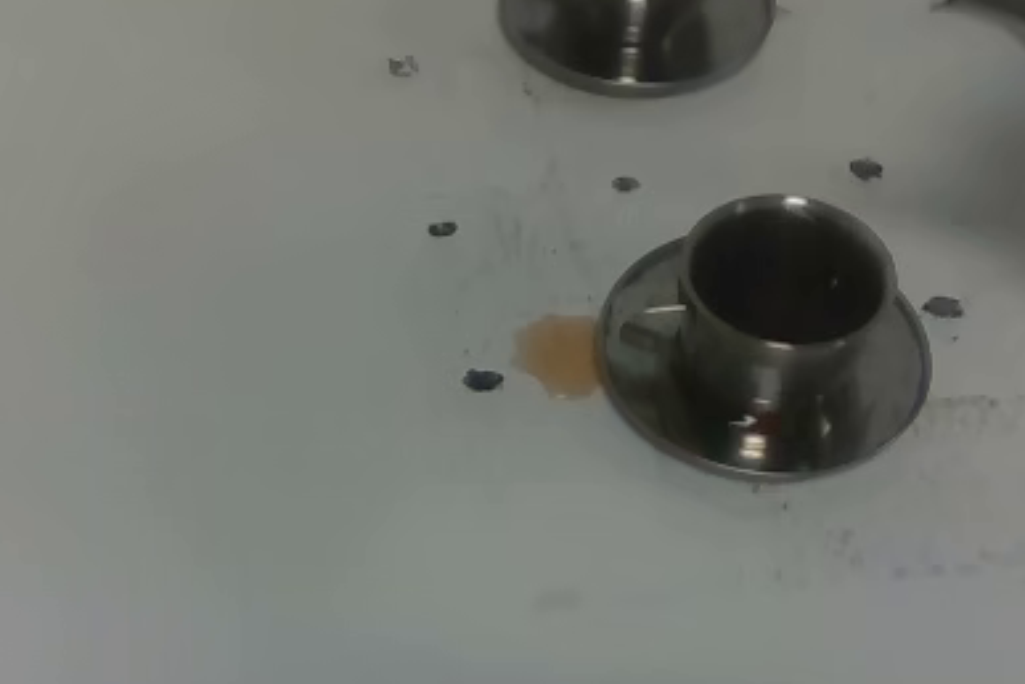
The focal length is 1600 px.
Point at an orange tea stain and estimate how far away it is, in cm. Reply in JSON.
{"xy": [557, 348], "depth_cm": 46.3}
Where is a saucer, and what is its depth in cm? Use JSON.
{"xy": [817, 441], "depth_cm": 43.3}
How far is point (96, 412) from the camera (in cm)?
44.4
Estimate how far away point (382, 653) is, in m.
0.402
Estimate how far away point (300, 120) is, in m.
0.515
